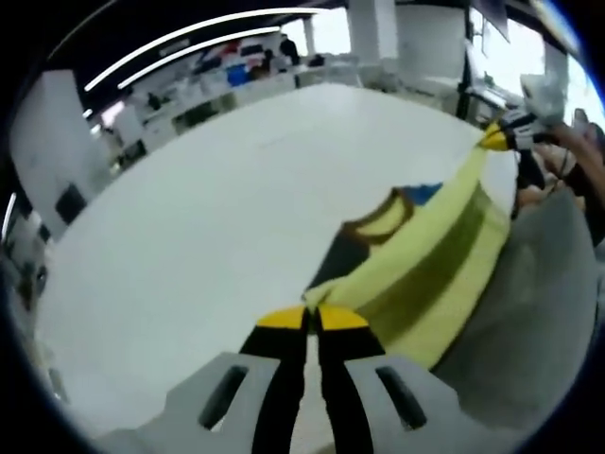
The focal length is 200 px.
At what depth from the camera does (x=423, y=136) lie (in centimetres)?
47.2

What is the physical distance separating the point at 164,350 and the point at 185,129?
305.5cm

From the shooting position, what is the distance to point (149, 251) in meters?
0.31

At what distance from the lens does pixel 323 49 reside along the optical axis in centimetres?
368.3

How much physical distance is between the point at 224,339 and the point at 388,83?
3.82m

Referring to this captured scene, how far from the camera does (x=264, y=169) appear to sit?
42.8 centimetres

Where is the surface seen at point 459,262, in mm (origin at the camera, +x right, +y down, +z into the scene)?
(205, 55, 213)

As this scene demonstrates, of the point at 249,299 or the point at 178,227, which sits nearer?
the point at 249,299

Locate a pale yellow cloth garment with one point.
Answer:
(430, 251)

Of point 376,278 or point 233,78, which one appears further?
point 233,78

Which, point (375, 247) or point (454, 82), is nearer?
point (375, 247)

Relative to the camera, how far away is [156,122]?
151.9 centimetres

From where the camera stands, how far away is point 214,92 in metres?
1.78

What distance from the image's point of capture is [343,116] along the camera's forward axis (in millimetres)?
602

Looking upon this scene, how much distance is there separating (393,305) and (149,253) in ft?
1.40

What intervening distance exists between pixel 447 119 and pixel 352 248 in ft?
2.36

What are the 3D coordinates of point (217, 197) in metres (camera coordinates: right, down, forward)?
(-0.189, -0.051, 0.386)

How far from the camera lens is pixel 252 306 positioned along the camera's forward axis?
0.23 metres
